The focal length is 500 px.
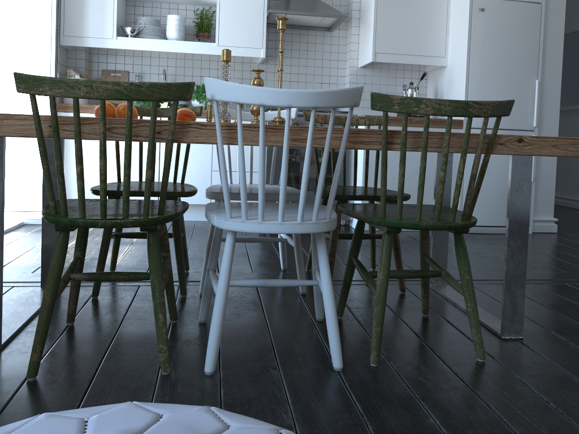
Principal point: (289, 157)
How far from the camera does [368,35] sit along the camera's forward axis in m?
4.13

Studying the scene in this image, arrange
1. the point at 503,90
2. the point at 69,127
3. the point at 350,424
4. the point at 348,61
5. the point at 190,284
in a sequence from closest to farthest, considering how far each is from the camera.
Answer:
the point at 350,424, the point at 69,127, the point at 190,284, the point at 503,90, the point at 348,61

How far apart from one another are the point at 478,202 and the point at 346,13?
2015 millimetres

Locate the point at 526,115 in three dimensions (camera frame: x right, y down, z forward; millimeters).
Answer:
(1846, -329, 3883)

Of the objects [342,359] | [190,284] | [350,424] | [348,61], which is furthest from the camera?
[348,61]

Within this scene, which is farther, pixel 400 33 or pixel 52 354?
pixel 400 33

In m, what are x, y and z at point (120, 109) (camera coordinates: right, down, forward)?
(-0.65, -0.19, 1.93)

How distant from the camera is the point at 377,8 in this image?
401cm

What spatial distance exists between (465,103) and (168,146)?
86 cm

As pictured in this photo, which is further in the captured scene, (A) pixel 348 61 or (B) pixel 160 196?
(A) pixel 348 61

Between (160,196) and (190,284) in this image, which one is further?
(190,284)

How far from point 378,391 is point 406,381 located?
0.11m

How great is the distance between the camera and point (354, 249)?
72.6 inches

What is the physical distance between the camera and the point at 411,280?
8.06 ft

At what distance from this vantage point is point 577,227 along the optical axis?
4365 mm

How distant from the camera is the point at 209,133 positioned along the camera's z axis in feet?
4.70

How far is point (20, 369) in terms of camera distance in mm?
1404

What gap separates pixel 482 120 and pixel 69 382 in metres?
3.36

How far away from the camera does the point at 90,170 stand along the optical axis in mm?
3761

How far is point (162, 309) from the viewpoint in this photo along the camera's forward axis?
4.68ft

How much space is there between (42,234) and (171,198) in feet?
1.83

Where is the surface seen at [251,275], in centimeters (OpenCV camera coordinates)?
(-19, 58, 243)

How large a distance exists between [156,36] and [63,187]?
9.53ft
